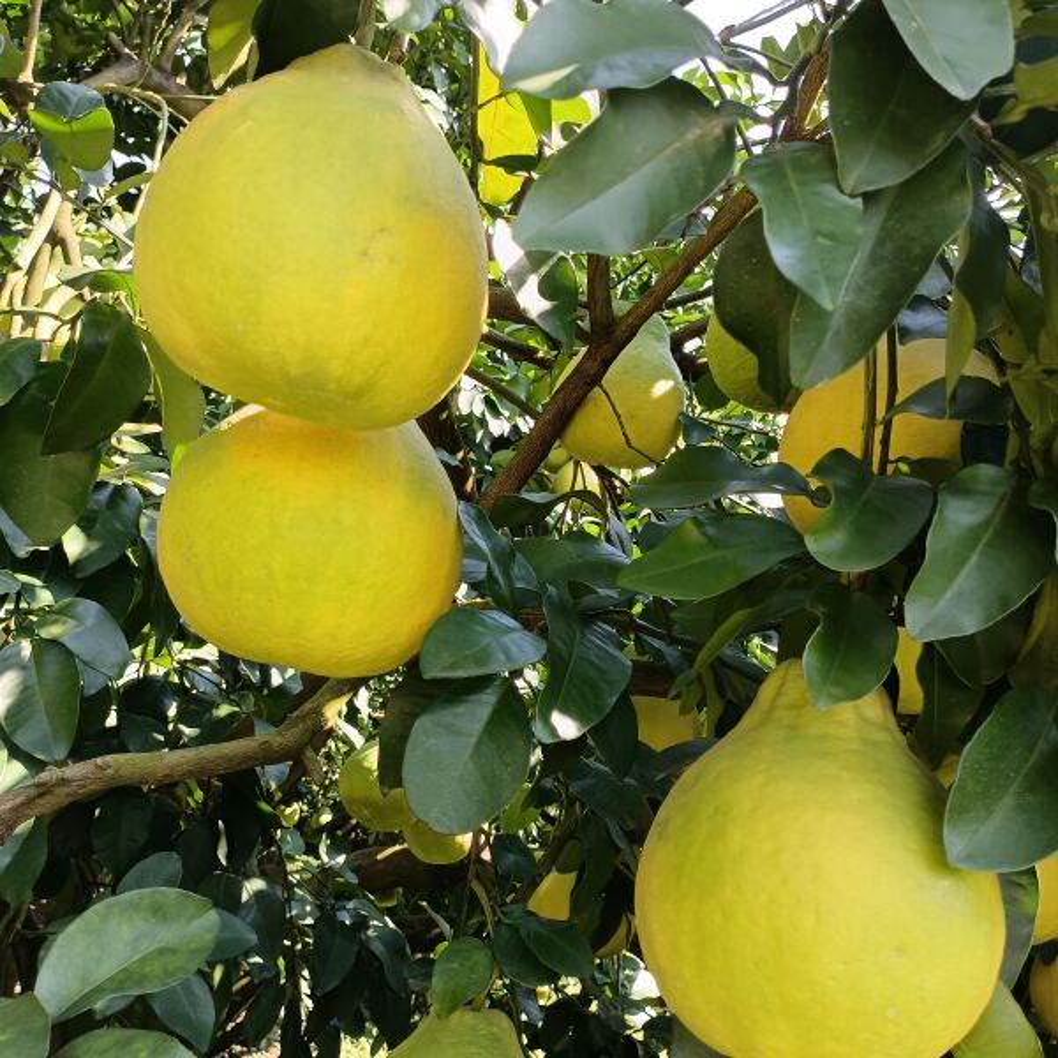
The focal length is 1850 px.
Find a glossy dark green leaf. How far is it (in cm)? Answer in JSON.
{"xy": [880, 267], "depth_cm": 72.6}
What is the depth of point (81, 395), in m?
0.946
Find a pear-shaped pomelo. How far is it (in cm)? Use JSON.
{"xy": [316, 245], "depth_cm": 74.0}
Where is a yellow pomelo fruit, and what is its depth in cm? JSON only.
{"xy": [813, 891], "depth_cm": 75.5}
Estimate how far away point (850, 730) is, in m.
0.833
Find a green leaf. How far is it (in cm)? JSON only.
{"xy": [630, 171], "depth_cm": 72.9}
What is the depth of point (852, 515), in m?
0.800
